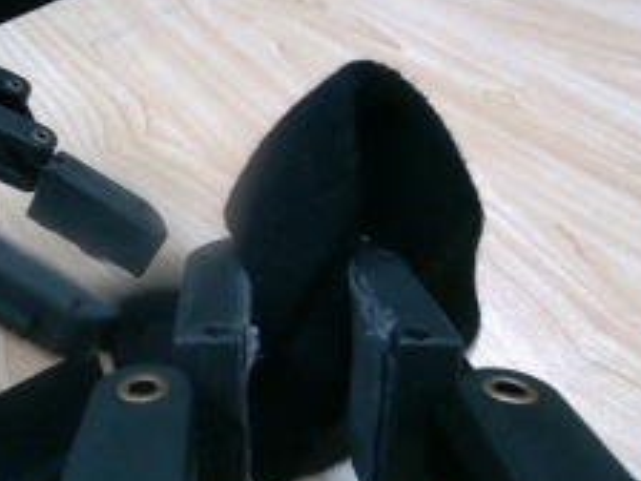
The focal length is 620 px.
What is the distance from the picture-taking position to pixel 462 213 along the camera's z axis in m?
0.094

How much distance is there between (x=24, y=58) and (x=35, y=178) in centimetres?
28.1

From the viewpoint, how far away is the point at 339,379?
87 millimetres

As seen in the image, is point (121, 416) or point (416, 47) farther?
point (416, 47)

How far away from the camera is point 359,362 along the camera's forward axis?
0.269 ft

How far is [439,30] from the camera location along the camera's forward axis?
1.347 ft

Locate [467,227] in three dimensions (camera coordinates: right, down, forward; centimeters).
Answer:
(2.1, -0.2, 9.5)

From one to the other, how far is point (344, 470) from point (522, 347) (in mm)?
87

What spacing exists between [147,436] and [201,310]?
22 mm

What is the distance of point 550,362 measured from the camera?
0.250 metres

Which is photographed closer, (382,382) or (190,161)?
(382,382)

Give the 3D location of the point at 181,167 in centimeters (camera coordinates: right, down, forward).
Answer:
(-7.5, -3.9, 33.0)

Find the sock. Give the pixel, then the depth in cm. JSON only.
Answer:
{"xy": [359, 167], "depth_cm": 8.7}

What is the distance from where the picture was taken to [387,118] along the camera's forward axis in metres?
0.088

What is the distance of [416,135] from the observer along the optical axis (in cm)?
9.0

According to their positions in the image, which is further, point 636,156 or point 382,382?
point 636,156

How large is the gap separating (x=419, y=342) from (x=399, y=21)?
382 mm

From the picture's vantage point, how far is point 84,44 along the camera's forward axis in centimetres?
42.0
